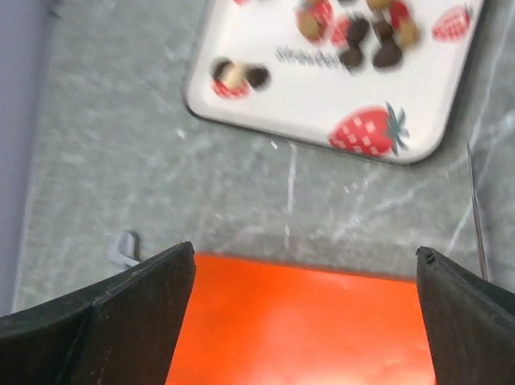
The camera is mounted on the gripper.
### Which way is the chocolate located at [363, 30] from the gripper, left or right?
Right

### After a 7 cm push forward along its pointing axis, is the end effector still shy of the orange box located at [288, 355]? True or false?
False

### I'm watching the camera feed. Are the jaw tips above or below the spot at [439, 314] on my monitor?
Above

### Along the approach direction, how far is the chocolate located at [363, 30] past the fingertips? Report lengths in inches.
14.0 in

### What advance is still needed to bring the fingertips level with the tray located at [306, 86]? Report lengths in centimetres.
33.4 cm

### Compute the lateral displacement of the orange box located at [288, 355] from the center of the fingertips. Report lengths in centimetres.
Left: 2.2 cm

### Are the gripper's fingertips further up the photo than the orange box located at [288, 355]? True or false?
True

